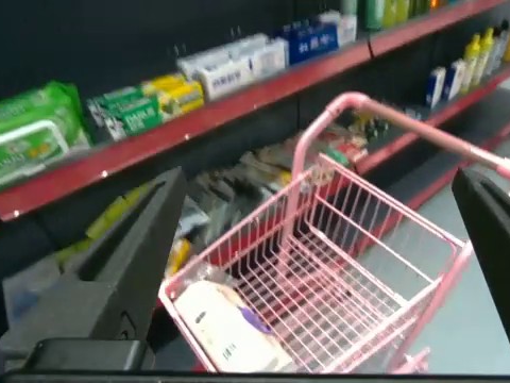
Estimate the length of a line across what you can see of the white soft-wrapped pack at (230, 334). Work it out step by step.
True span: about 7.7 cm
Opposite edges: (207, 354), (247, 320)
Span in the image = sqrt((247 - 207)^2 + (354 - 320)^2) = 52 px
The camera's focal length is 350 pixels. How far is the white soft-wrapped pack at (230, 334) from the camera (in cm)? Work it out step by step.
Distance = focal length * true span / span in the image = 350 * 7.7 / 52 = 51.8 cm
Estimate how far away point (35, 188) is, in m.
0.576
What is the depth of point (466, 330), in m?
1.244
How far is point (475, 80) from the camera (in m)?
1.459
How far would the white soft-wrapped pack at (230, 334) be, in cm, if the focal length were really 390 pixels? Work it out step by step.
Distance = focal length * true span / span in the image = 390 * 7.7 / 52 = 57.8 cm
